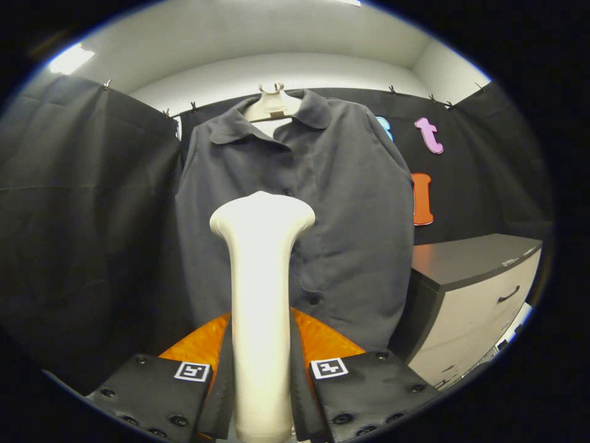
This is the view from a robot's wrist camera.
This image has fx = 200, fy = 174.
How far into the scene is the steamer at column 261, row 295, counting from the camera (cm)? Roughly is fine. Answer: approx. 11 centimetres
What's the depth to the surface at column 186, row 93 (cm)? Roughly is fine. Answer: approx. 122 centimetres
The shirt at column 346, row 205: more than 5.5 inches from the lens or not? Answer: yes
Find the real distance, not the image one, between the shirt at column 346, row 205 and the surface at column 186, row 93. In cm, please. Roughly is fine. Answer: approx. 182 centimetres
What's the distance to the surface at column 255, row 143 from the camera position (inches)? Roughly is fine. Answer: approx. 13 inches
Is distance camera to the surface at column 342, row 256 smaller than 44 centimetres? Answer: yes
